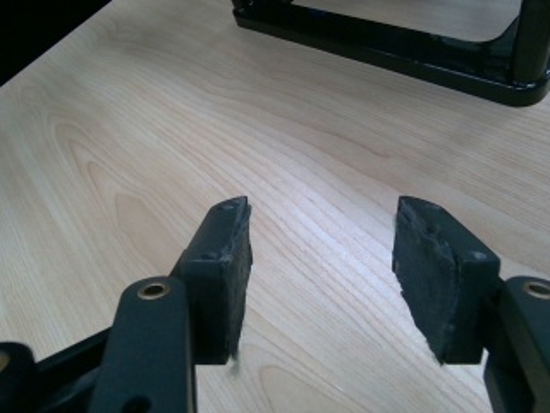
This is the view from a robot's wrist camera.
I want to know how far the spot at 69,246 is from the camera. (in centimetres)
about 27.0 cm

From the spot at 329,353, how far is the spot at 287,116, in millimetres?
about 160 mm

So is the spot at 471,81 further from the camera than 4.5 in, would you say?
yep

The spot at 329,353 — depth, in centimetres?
about 16.8 cm

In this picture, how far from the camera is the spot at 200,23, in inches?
about 15.0 in

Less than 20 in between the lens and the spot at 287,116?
yep

